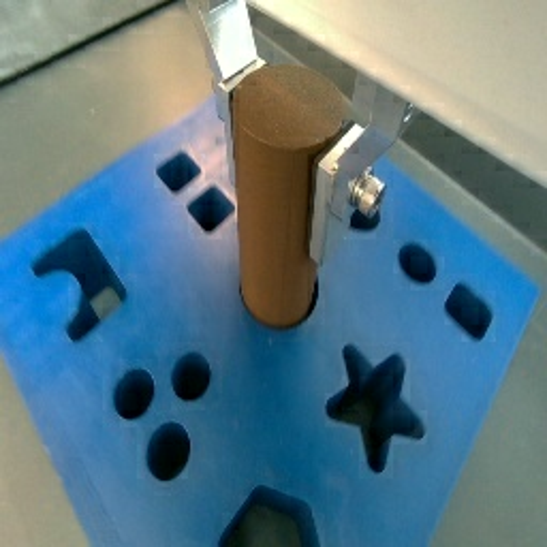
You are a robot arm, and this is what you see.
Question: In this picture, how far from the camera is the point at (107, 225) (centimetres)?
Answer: Close to 19.4 centimetres.

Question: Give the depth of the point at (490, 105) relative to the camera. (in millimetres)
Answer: Around 66 millimetres.

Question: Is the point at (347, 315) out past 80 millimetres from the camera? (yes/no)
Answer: yes

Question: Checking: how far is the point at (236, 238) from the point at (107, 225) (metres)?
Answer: roughly 0.075 metres

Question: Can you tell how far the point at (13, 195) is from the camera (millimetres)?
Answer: Around 265 millimetres.

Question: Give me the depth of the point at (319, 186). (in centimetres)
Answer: 10.6 centimetres from the camera.

